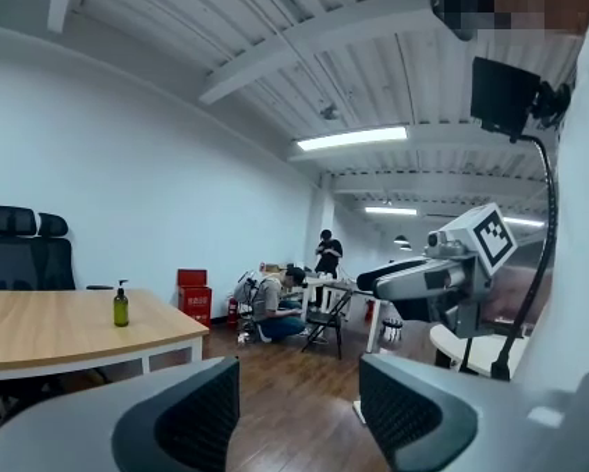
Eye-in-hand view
Of the point at x=236, y=146 and the bottle at x=120, y=308, the camera is closer to the bottle at x=120, y=308.
Between the point at x=236, y=146 and the bottle at x=120, y=308, the distance is two hundred five centimetres.
In the real scene, the point at x=315, y=167 and the point at x=365, y=146 are separated by one hundred thirty centimetres, point to point.
The point at x=268, y=364 lies at roughly one hundred fifty-two centimetres from the camera.
The point at x=134, y=203 is at a depth of one hundred forty-seven centimetres.
Looking through the camera, the point at x=365, y=146 is about two hundred twenty-seven centimetres away.
The point at x=315, y=167 is at a depth of three hundred forty-eight centimetres.
